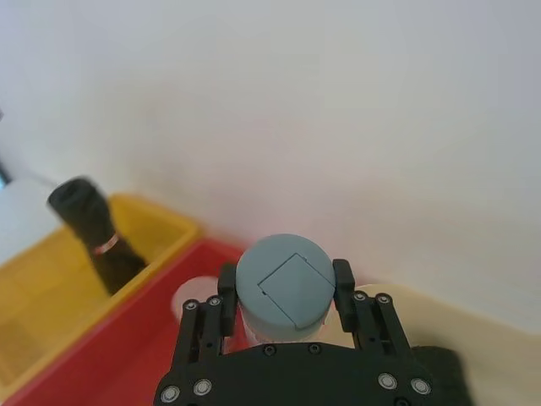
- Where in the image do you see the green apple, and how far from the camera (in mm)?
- I'd need a view that shows the green apple, and this one doesn't.
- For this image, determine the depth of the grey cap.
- The grey cap sits 158 mm from the camera.
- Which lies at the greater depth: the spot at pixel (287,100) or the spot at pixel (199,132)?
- In terms of distance to the camera, between the spot at pixel (287,100) and the spot at pixel (199,132) the larger belongs to the spot at pixel (199,132).
